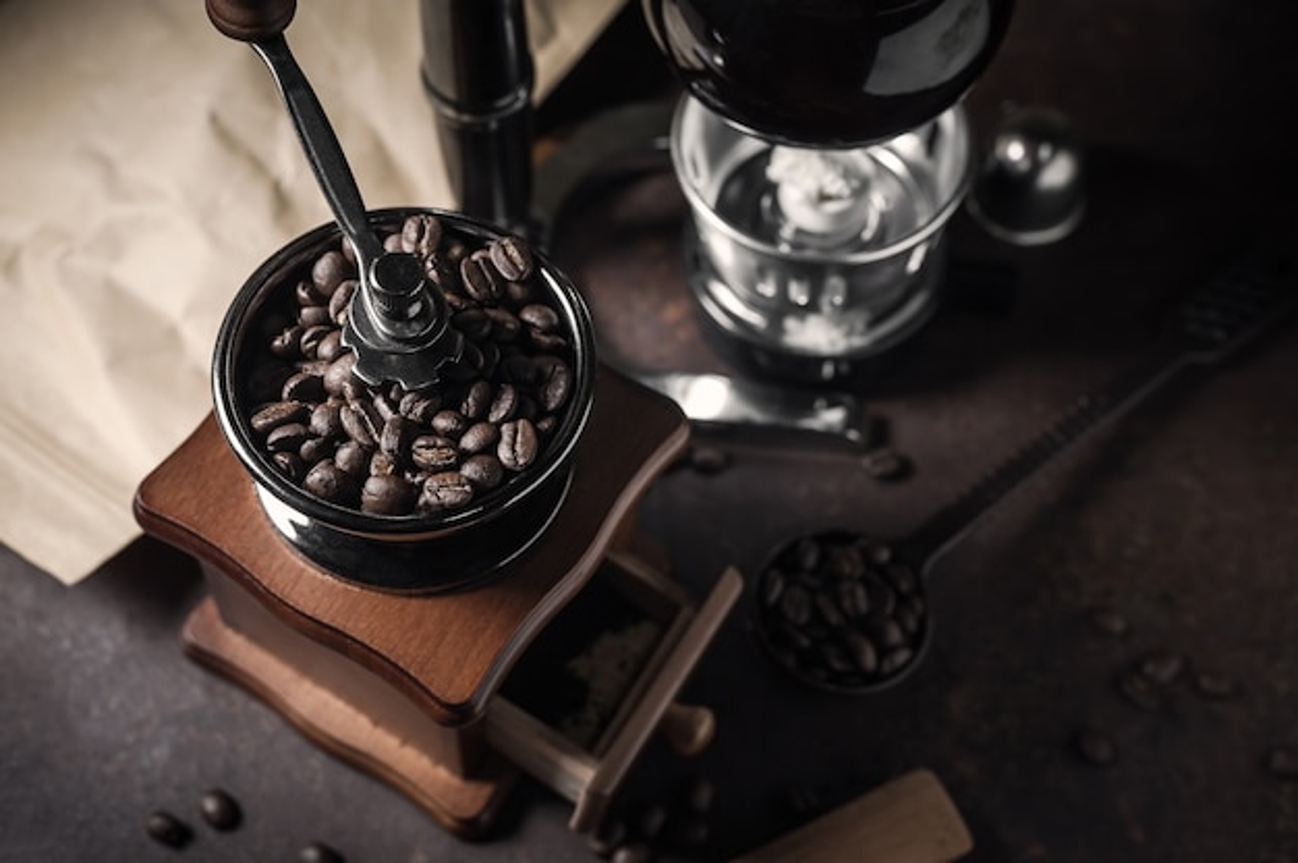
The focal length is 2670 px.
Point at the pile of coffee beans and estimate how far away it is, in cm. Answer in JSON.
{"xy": [394, 418], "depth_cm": 65.1}
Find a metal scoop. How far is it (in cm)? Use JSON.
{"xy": [886, 581], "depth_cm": 76.2}
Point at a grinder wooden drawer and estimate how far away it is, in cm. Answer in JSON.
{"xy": [608, 683], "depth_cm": 73.7}
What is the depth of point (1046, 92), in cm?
87.7
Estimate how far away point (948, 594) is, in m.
0.778
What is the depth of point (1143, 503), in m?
0.796
